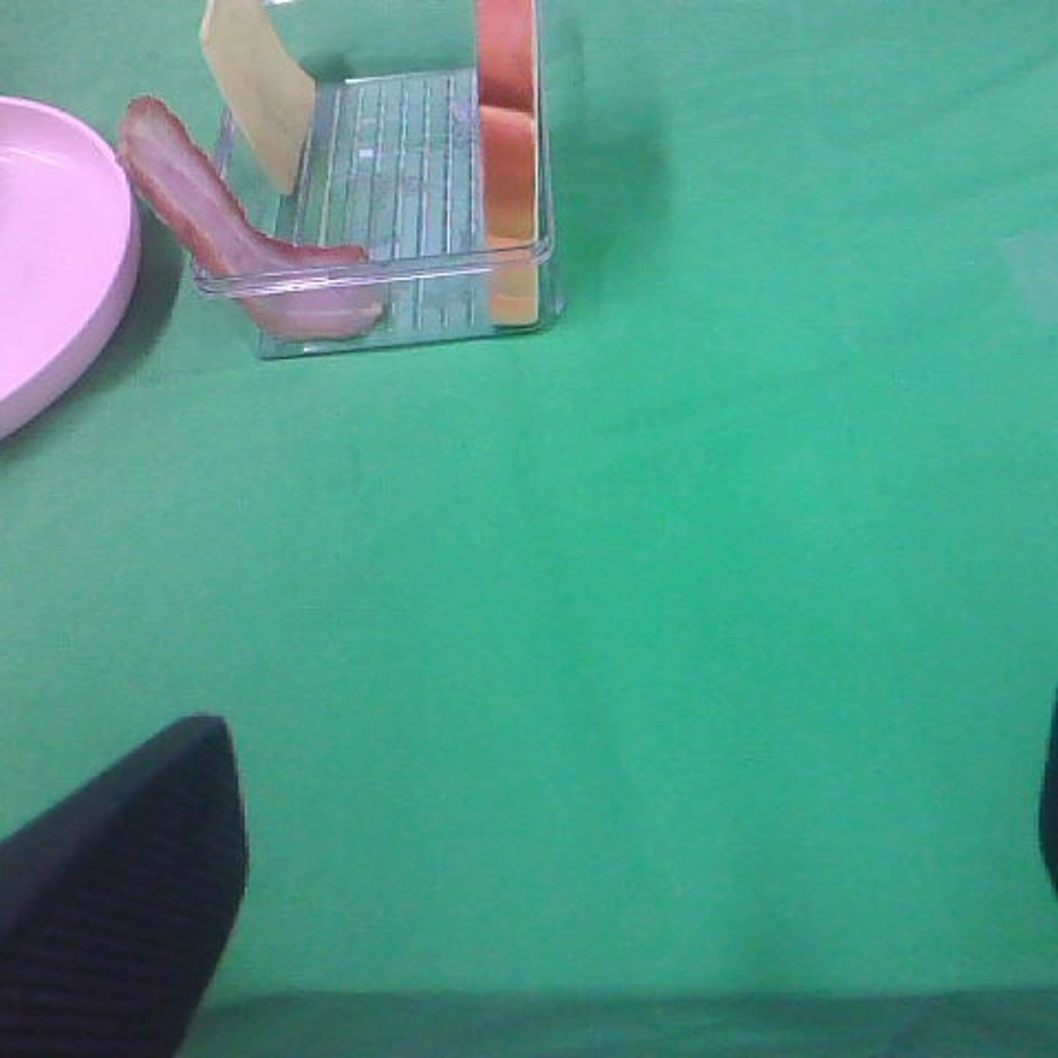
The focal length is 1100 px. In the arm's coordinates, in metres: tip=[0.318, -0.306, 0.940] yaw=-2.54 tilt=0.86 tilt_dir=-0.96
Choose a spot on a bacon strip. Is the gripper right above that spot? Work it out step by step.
Bacon strip: at (173, 175)
Going straight down, the gripper lands at: (612, 962)
Offset right in the image ≈ -0.153 m
Offset up in the image ≈ 0.252 m
Image right, in the arm's axes = (cos(yaw), sin(yaw)) = (cos(-2.54), sin(-2.54)) = (-0.824, -0.566)
Image up, in the arm's axes = (-sin(yaw), cos(yaw)) = (0.566, -0.824)
Move = offset right · image right + offset up · image up = -0.153 · (-0.824, -0.566) + 0.252 · (0.566, -0.824) = (0.269, -0.121) m
Goal = tip + move = (0.318, -0.306) + (0.269, -0.121) = (0.587, -0.427) m
Distance to move = √(0.269² + (-0.121)²) = 0.295 m
Lined up (within 0.02 m)? 0.295 ≥ 0.02, so no
